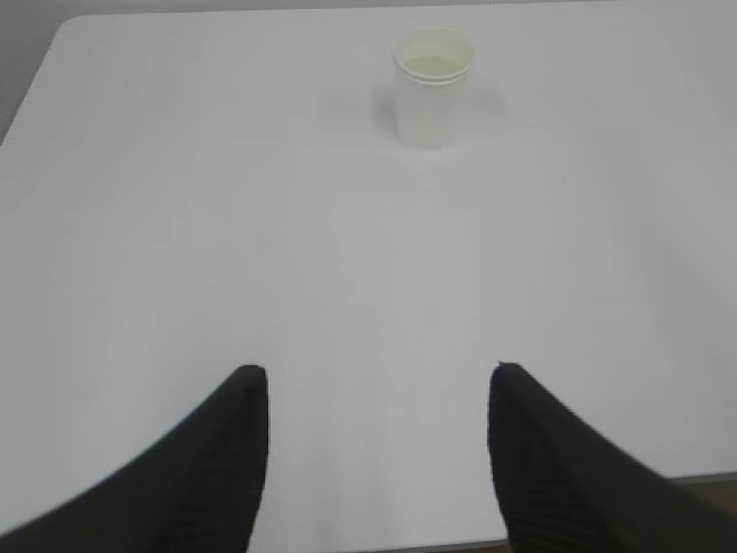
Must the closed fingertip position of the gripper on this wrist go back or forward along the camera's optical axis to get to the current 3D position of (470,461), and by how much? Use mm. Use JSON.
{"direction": "forward", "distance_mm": 237}

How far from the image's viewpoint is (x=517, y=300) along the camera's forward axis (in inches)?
16.99

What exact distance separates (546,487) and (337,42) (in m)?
0.627

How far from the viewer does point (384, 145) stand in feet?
1.771

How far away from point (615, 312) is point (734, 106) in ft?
1.008

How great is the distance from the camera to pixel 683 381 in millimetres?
390

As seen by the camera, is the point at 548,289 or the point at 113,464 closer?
the point at 113,464

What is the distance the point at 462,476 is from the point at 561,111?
15.06 inches

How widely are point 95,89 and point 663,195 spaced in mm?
560

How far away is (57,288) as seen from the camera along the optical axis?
0.435 m

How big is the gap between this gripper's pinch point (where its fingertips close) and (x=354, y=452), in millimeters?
256

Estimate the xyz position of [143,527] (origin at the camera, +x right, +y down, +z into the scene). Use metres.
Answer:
(-0.026, 0.031, 0.066)

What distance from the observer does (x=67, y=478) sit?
0.349 metres

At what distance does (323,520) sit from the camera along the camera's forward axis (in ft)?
1.101

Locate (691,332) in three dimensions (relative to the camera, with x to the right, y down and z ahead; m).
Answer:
(0.234, 0.054, 0.414)

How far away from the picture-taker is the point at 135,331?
0.413 metres

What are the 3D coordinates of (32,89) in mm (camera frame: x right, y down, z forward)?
(-345, -173, 588)

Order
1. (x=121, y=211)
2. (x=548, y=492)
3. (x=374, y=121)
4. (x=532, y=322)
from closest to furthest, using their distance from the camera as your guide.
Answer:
(x=548, y=492) → (x=532, y=322) → (x=121, y=211) → (x=374, y=121)

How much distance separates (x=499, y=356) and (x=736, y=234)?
239 mm

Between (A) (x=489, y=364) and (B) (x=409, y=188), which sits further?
(B) (x=409, y=188)

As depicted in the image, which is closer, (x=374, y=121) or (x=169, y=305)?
(x=169, y=305)

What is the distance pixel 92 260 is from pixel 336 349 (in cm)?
21.1

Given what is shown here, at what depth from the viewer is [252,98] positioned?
0.581 m

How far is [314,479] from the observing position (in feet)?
1.148

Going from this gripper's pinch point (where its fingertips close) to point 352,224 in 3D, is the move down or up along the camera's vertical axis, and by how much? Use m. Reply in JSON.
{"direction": "up", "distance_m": 0.064}

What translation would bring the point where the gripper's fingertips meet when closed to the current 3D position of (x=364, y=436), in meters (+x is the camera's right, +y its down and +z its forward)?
(-0.005, 0.080, 0.247)

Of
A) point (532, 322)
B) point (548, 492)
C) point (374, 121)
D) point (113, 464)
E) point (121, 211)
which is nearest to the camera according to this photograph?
point (548, 492)
